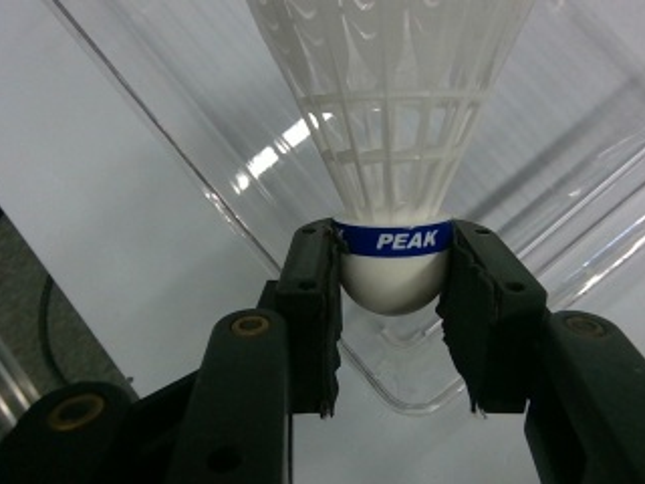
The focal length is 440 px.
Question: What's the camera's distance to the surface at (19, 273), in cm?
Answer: About 92.7 centimeters

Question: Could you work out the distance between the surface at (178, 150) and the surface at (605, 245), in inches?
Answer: About 7.3 inches

